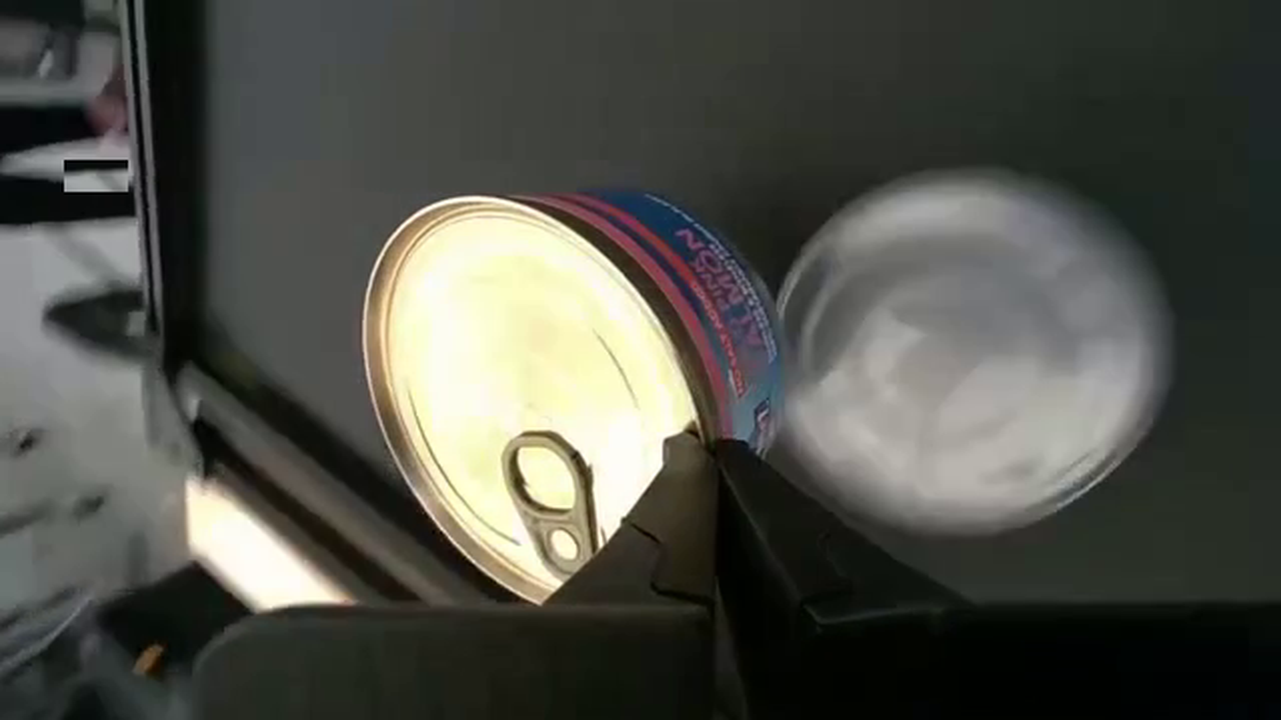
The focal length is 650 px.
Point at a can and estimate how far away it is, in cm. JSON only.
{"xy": [571, 323], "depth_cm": 11.6}
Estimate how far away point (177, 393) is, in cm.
37.0
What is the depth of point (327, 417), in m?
0.34
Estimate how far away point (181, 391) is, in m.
0.37
